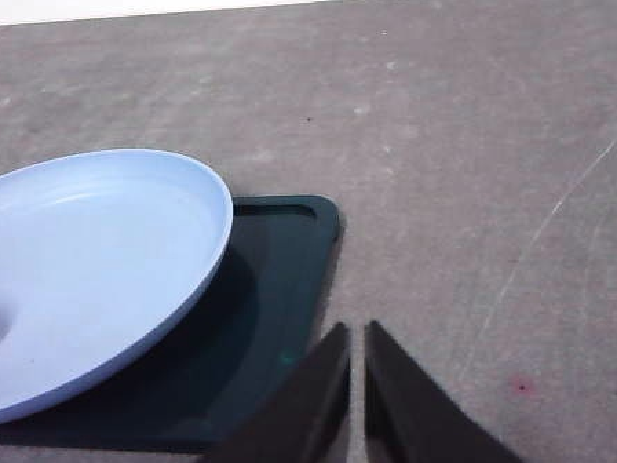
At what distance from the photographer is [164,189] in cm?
37.6

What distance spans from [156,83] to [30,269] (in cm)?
26.9

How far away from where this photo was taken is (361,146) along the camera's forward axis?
16.53 inches

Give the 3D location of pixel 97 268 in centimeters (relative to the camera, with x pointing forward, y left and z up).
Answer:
(33.8, 11.0, -1.9)

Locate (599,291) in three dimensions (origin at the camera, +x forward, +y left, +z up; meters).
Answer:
(0.282, -0.134, -0.028)

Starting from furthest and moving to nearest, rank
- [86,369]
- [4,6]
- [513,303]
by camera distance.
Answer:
[4,6]
[513,303]
[86,369]

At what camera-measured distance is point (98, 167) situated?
1.294 ft

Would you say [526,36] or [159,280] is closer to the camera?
[159,280]

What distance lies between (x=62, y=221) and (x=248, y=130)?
0.491 feet

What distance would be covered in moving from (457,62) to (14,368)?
392 mm

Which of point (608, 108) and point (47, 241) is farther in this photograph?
point (608, 108)

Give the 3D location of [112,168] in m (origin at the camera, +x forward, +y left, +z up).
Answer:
(0.393, 0.120, 0.039)

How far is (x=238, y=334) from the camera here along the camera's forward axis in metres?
0.293

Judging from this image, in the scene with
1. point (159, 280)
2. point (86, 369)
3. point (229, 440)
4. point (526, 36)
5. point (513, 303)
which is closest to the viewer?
point (229, 440)

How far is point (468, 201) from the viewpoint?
1.155 ft

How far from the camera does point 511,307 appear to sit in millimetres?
283

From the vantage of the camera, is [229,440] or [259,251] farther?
[259,251]

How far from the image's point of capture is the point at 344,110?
18.44 inches

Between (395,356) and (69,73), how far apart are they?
59.0cm

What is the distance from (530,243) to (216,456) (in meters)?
0.269

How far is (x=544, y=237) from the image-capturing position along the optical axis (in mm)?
317

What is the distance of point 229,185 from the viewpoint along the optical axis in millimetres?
406

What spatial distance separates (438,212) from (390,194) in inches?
1.36
